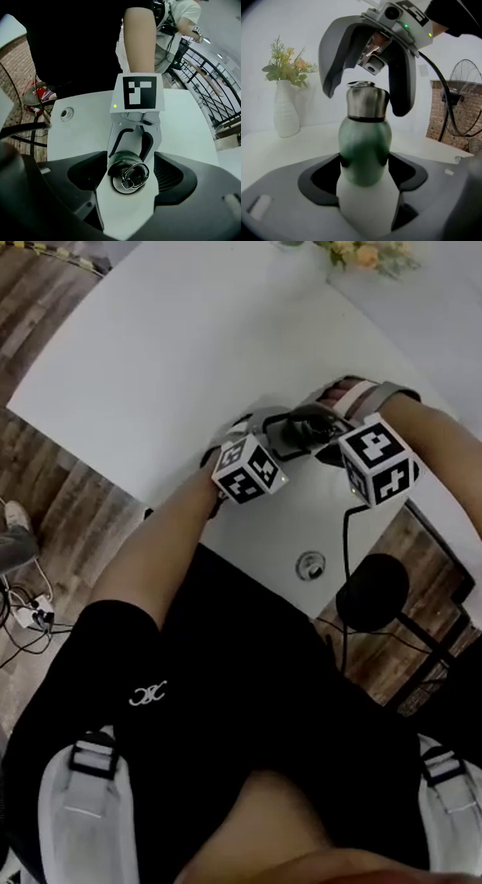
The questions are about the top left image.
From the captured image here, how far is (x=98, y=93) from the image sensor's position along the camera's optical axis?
0.322m

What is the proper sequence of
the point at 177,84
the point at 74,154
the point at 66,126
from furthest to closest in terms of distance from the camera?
the point at 177,84, the point at 66,126, the point at 74,154

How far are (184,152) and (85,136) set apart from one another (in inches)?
15.46

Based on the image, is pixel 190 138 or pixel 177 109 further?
pixel 177 109

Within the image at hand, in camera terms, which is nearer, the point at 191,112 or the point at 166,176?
the point at 166,176

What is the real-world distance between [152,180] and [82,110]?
38.1 cm

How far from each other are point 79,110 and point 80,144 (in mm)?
143

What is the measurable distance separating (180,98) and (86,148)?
51.7 cm

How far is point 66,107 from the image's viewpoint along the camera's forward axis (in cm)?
30.6

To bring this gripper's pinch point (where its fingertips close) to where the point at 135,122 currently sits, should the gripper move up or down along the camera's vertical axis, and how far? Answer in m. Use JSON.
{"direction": "up", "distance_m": 0.046}

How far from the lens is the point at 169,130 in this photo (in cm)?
24.8

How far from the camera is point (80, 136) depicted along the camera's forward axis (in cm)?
25.2

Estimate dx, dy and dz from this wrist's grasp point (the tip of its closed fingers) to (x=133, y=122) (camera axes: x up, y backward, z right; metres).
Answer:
(0.046, -0.029, 0.016)

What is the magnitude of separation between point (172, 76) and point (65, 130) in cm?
246.5

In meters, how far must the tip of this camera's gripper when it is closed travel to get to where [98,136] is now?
0.168

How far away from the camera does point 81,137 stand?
0.251 m

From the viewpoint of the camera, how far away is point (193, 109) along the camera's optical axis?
0.914 feet

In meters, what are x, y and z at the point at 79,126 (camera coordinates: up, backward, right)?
(-0.025, -0.266, -0.162)

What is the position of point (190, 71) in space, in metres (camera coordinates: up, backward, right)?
(1.312, -1.073, 1.802)

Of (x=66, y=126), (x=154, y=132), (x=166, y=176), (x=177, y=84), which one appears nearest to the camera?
(x=166, y=176)

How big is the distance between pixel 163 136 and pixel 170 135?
0.127 ft

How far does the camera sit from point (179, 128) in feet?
0.810

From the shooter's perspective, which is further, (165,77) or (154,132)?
(165,77)

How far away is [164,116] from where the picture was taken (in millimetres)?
272

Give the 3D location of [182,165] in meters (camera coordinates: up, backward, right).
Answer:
(-0.048, -0.050, 0.062)

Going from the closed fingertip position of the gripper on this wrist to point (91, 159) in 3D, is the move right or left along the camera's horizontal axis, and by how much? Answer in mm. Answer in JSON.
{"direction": "left", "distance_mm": 46}

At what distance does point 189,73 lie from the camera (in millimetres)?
1156
